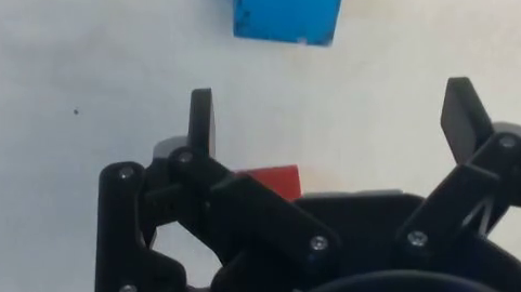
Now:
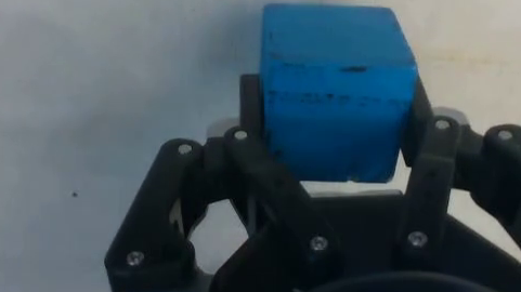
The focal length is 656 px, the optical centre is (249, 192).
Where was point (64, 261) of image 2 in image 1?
[68, 177]
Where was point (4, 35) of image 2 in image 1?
out of view
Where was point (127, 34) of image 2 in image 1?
out of view
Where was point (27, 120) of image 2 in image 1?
[34, 43]
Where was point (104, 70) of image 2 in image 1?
out of view
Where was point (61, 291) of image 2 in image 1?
[66, 207]
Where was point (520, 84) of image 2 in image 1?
[458, 4]
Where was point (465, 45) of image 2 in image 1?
out of view
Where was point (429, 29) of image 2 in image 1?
out of view
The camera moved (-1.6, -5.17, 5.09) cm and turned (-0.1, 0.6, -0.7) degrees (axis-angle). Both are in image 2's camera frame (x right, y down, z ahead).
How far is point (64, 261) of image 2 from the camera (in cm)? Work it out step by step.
In image 1: (68, 177)
Lens distortion: small
Corrected for the turn = (68, 177) rotated by (0.1, -0.6, 0.7) degrees = (61, 174)
Disparity in y = 174 - 261 = -87 px
Pixels from centre = 174 - 192 = -18 px
Depth = (focal length * move down - pixels from centre * move ahead) / disparity = (656 * (-5.17) - (-18) * 5.09) / (-87) = (-3391.52 - (-91.62)) / (-87) = -3299.9 / (-87) = 37.9 cm
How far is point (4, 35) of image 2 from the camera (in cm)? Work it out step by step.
In image 1: out of view, so can't triangulate
Estimated depth ≈ 30.0 cm
